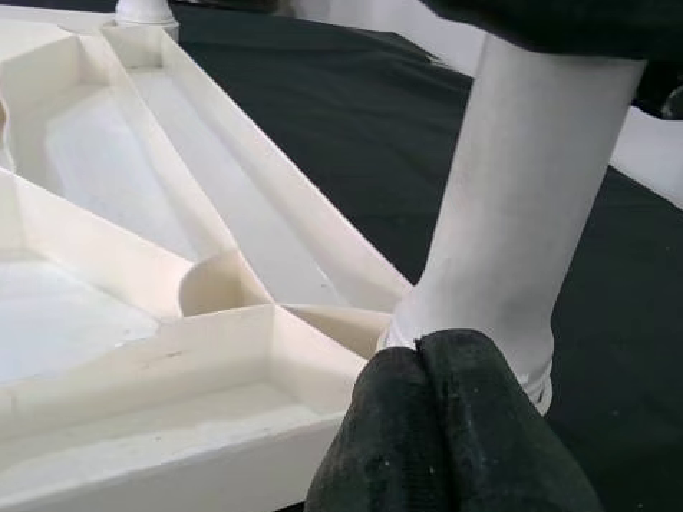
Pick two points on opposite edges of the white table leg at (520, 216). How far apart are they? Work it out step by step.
Actual span ≈ 3.6 cm
Edges: (444, 196), (580, 233)
Span in the image = √((580 − 444)² + (233 − 196)²) = 141 px
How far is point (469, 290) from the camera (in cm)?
15.8
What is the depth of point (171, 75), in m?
0.45
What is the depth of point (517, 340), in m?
0.17
